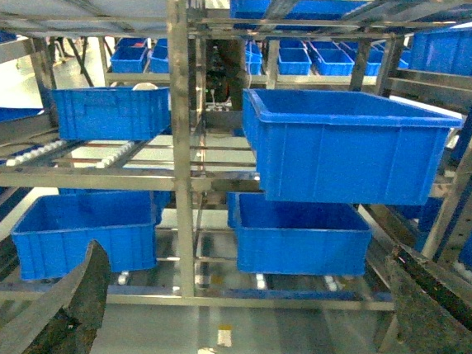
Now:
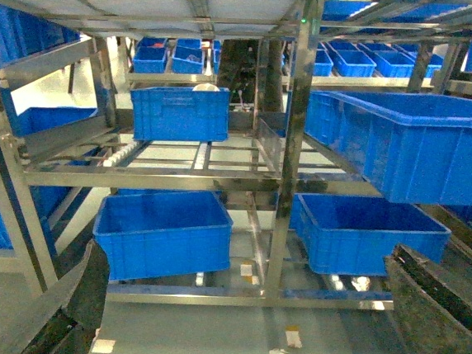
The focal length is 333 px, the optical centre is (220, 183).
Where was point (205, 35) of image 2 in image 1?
[135, 35]
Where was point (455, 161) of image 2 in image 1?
[321, 158]
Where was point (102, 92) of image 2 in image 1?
[45, 91]
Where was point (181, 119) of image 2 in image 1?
[104, 118]
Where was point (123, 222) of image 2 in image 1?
[59, 221]
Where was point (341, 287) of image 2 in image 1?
[263, 286]
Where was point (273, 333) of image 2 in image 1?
[205, 332]
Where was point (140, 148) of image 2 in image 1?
[67, 148]
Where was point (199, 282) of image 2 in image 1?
[121, 281]
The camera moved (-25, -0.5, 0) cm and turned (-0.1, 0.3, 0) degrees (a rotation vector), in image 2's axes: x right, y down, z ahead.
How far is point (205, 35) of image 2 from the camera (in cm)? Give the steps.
Same point in image 1: (135, 35)
Lens distortion: small
Without the rotation = (135, 35) rotated by (0.1, -0.3, 0) degrees = (133, 34)
Shift in x = 133 − 205 = -72 px
Pixels from centre = 133 − 220 = -87 px
Depth = (focal length × move right − pixels from centre × move ahead) ÷ shift = (333 × (-25) − (-87) × 0) ÷ (-72) = (-8325 − 0) ÷ (-72) = -8325 ÷ (-72) = 115.6 cm
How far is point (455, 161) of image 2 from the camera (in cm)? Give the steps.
Same point in image 1: (321, 158)
Lens distortion: small
Without the rotation = (321, 158) rotated by (0.1, -0.3, 0) degrees = (319, 157)
Shift in x = 319 − 455 = -136 px
Pixels from centre = 319 − 220 = 99 px
Depth = (focal length × move right − pixels from centre × move ahead) ÷ shift = (333 × (-25) − 99 × 0) ÷ (-136) = (-8325 − 0) ÷ (-136) = -8325 ÷ (-136) = 61.2 cm
